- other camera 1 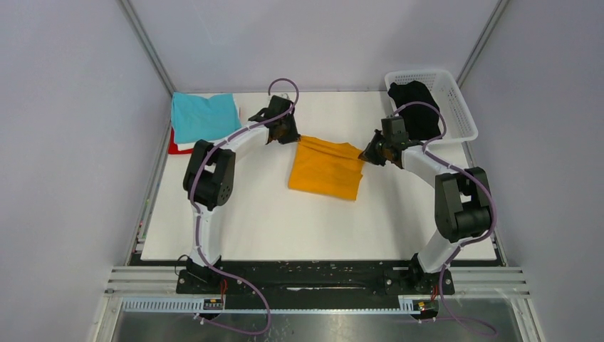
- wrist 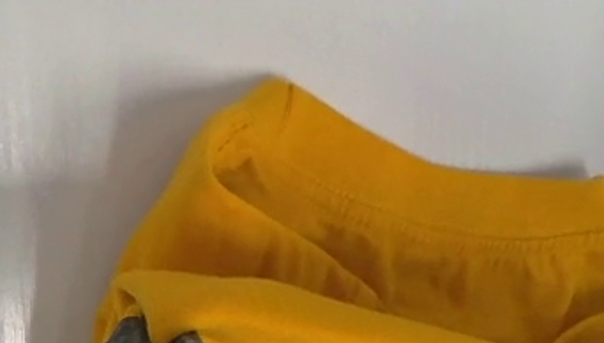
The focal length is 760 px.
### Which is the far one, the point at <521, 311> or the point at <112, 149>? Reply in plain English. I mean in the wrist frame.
The point at <521, 311>, it's more distant.

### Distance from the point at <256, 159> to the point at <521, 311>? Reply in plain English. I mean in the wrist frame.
It's about 0.114 m.

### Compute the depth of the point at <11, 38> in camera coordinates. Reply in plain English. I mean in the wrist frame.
Close to 0.167 m.

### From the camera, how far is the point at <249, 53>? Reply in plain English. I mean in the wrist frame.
The depth is 0.202 m.

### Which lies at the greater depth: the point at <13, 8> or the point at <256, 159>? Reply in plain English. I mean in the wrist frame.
the point at <256, 159>

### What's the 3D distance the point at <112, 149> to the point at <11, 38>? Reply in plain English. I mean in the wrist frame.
approx 0.036 m

